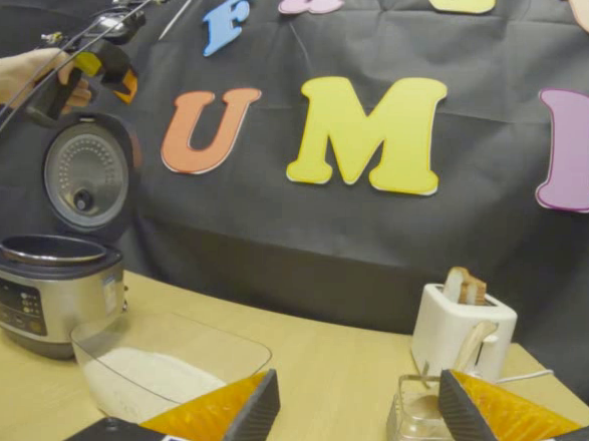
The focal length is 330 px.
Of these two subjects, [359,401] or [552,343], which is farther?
[552,343]

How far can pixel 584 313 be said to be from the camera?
0.472 meters

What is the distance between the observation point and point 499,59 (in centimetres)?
59.6

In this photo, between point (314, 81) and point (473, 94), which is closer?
point (473, 94)

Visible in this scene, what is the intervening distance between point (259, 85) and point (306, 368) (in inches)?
32.59

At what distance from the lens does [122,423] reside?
7.1 centimetres

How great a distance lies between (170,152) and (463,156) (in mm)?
816

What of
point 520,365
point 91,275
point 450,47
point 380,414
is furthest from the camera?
point 450,47

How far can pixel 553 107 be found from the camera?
510 millimetres

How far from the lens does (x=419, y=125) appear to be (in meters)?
0.667

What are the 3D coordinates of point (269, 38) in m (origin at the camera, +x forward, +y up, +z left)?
(0.918, 0.665, 0.110)

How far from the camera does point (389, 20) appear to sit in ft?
2.453

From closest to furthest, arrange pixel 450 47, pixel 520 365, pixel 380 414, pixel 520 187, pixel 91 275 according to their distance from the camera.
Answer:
pixel 380 414, pixel 91 275, pixel 520 365, pixel 520 187, pixel 450 47

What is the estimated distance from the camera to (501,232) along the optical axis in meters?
0.575

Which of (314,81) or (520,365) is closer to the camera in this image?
(520,365)

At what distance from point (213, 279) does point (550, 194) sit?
84.4 centimetres

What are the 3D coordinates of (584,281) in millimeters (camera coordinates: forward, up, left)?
(482, -127, -599)

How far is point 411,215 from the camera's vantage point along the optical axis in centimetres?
65.8

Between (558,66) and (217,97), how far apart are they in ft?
3.068

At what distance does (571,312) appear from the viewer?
49.3 cm

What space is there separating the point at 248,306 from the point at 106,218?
447 mm

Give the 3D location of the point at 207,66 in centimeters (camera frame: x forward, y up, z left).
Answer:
(100.4, 60.3, 32.2)

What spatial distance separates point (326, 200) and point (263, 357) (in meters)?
0.407
